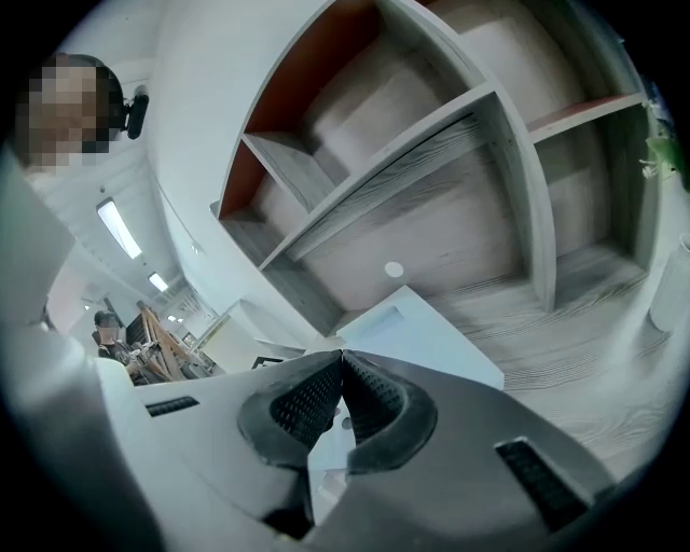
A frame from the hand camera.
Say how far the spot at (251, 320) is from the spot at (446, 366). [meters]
1.808 meters.
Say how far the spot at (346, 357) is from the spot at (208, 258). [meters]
1.604 meters.
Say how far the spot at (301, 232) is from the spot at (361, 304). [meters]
0.344 meters.
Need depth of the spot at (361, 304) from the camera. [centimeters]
56.6 centimeters.
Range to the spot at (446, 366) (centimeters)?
20.4 centimeters.
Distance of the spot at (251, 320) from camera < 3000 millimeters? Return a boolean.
True
